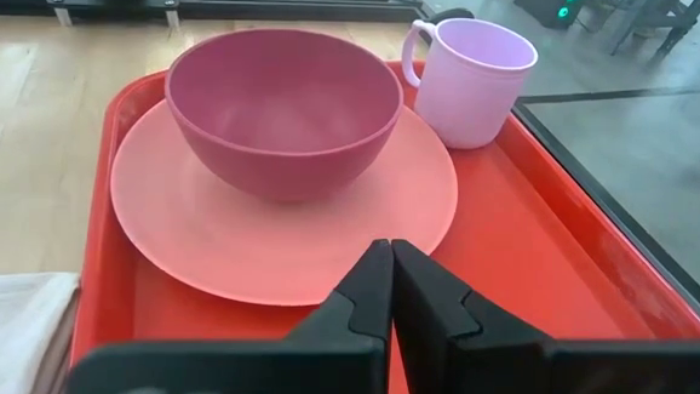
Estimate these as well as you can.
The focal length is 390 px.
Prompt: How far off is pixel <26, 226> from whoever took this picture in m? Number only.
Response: 0.25

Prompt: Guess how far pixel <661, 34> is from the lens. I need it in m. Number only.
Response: 3.03

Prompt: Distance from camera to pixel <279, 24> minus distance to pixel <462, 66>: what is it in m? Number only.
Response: 0.18

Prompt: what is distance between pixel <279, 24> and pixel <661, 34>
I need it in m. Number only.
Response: 3.77

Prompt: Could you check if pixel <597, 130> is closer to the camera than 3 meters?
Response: yep

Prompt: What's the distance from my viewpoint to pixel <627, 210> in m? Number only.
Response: 1.71

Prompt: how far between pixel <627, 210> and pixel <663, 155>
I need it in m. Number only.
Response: 0.64

